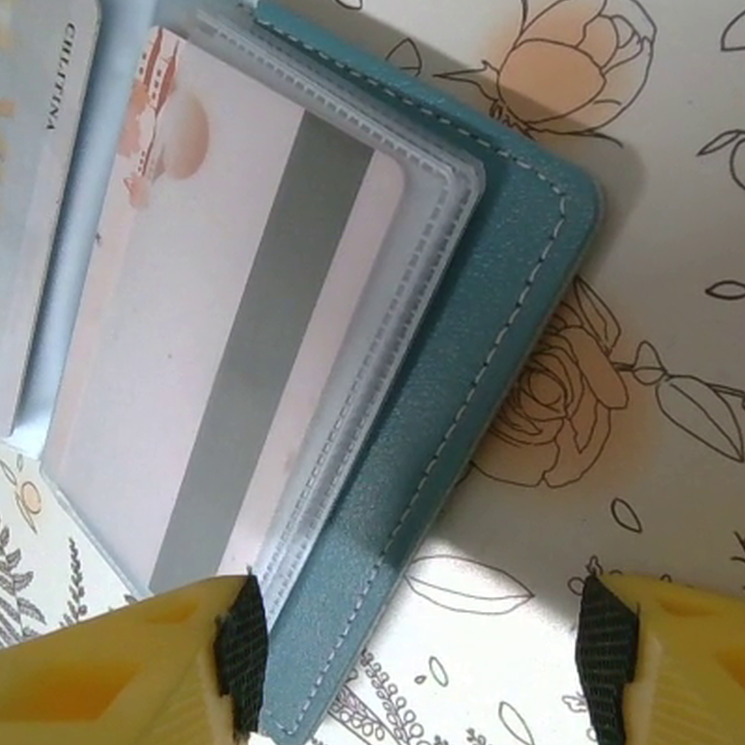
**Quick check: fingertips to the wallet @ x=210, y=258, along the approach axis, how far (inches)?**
1.3 in.

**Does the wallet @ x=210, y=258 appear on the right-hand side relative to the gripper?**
No.

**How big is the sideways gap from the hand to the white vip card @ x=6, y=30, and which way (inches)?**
Left 2.8 in.

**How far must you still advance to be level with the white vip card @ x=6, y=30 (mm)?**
66 mm.

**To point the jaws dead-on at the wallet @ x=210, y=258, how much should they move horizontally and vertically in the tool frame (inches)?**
Left 1.2 in, up 1.4 in.

